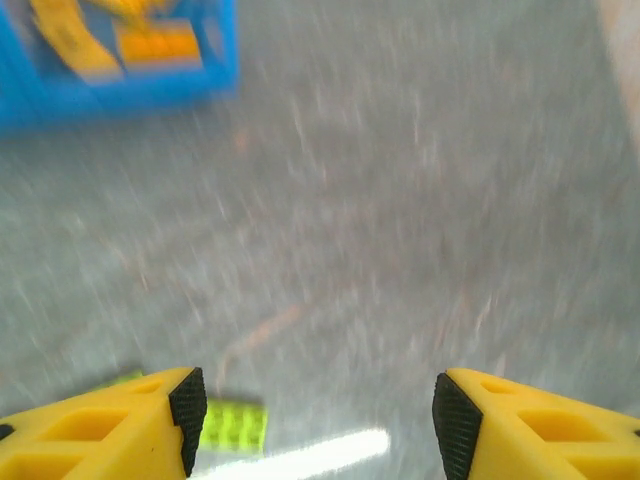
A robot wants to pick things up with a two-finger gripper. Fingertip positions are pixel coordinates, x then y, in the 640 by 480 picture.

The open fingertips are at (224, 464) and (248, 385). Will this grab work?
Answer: Yes

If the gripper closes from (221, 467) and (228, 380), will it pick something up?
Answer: Yes

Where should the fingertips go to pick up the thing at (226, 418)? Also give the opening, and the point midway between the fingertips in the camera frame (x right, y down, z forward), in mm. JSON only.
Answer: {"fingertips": [[228, 459], [242, 390]], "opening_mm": 55, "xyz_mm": [-66, 152, 325]}

